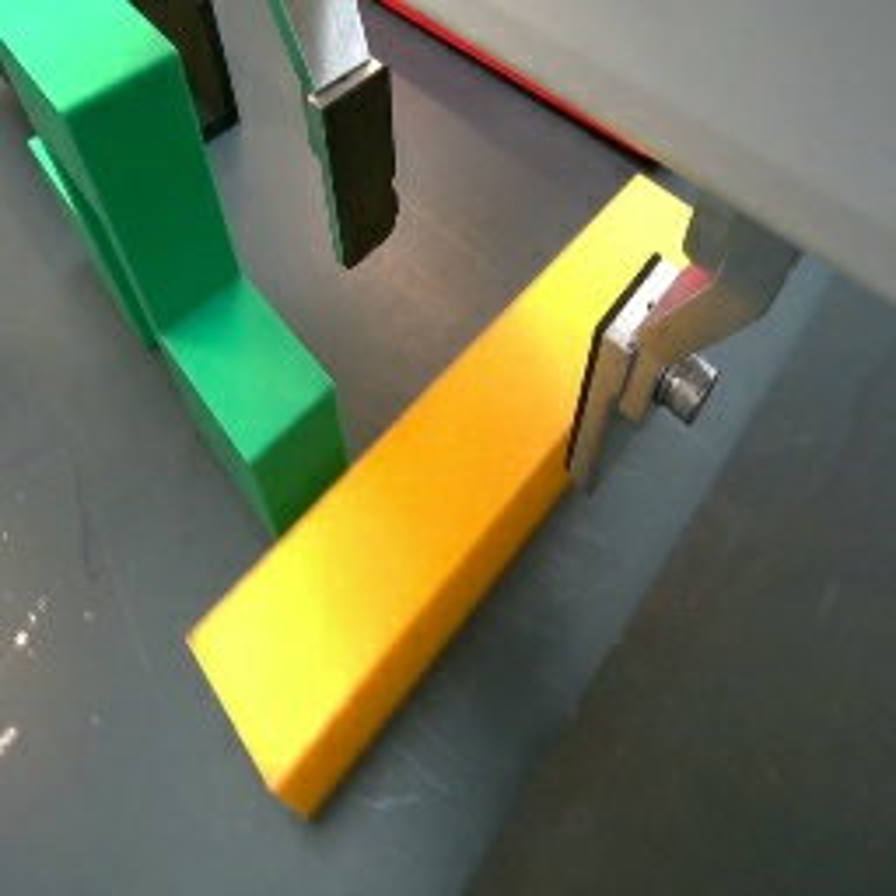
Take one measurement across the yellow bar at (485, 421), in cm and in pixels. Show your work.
Physical size ≈ 19.5 cm
Endpoints: (242, 737), (662, 194)
Size in pixels = √((662 - 242)² + (737 - 194)²) = 686 px
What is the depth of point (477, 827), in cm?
14.9
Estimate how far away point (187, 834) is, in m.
0.149
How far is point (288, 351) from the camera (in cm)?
16.4
